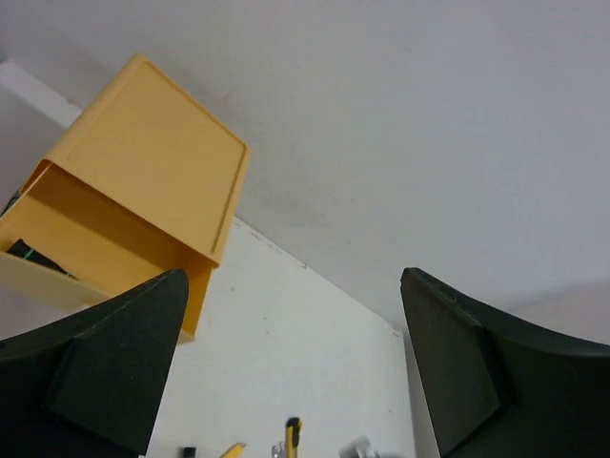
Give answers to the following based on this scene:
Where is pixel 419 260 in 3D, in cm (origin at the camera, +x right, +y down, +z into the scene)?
(25.8, 6.2, 85.7)

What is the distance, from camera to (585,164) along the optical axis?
620 mm

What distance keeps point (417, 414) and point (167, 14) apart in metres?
1.064

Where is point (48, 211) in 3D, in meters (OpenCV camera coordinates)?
(-0.244, -0.021, 0.346)

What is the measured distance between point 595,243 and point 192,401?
0.842 m

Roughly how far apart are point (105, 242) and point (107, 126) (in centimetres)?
11.6

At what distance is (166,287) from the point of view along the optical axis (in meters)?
0.128

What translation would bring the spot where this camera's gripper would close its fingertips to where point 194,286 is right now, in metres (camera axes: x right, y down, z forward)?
(-0.113, 0.039, 0.243)

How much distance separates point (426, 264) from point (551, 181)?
309mm

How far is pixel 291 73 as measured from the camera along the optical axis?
53.3cm

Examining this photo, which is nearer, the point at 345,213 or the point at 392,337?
the point at 345,213

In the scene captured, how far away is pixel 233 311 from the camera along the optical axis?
66.6 cm

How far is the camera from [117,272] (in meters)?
0.380

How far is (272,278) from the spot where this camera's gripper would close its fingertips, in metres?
0.640

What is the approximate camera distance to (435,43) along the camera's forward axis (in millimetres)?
487

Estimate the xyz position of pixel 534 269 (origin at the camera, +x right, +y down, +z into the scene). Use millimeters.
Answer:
(528, 82, 860)

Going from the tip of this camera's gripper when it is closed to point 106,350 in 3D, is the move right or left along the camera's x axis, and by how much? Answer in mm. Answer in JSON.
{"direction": "left", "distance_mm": 43}

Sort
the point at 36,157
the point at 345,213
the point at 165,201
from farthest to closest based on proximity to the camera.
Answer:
the point at 345,213 → the point at 36,157 → the point at 165,201

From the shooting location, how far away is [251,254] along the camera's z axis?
2.495ft

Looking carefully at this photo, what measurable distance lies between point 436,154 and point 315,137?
0.204m

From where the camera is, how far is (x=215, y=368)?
1.938 feet

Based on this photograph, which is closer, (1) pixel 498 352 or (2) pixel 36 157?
(1) pixel 498 352

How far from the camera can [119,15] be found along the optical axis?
483mm

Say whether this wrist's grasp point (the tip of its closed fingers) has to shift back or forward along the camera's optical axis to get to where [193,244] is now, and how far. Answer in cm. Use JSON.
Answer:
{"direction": "forward", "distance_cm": 22.9}

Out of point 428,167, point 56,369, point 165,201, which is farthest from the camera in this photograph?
point 428,167

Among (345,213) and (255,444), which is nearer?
(255,444)

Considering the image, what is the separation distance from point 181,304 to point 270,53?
46.0 centimetres
